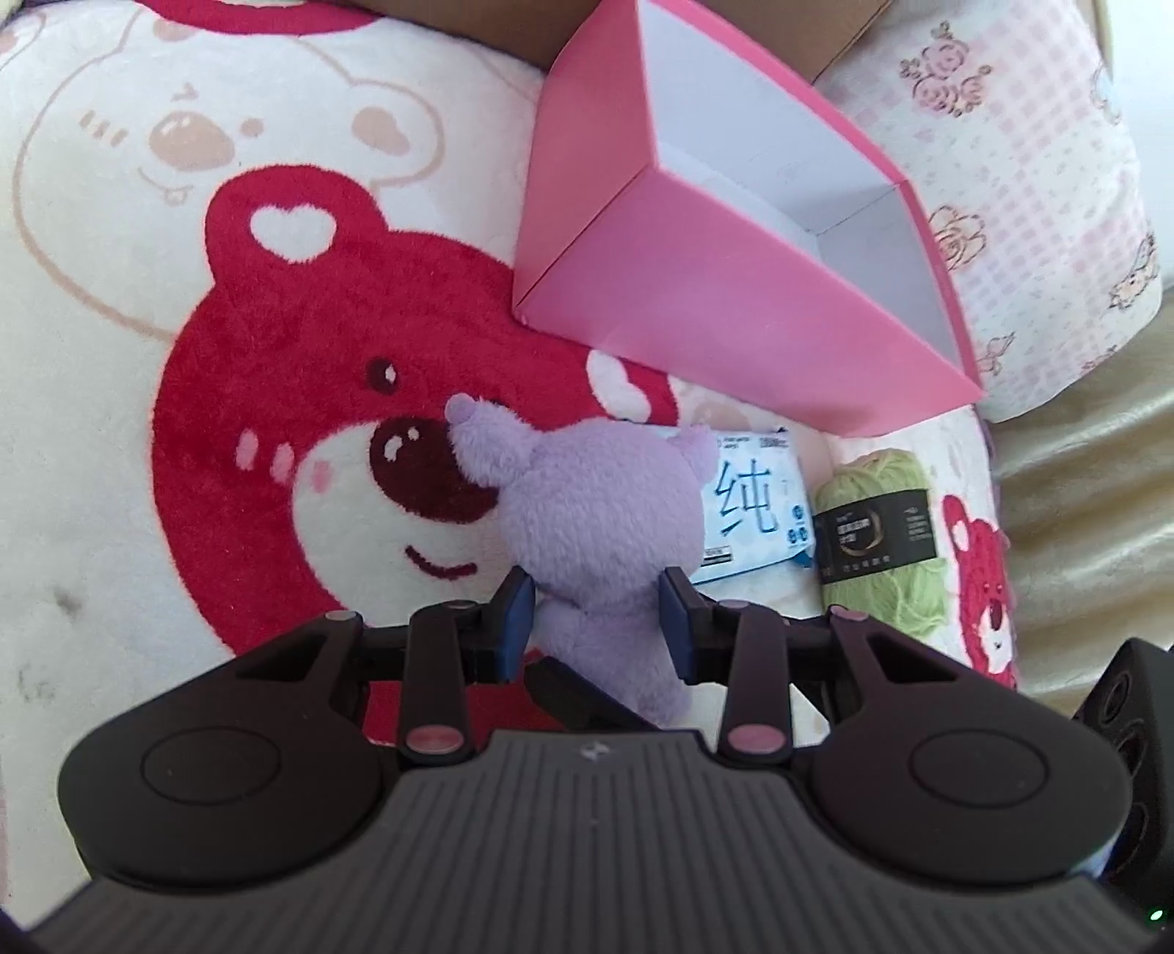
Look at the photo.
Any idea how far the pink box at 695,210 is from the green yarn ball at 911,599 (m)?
0.235
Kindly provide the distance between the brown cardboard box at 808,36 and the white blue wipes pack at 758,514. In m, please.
0.328
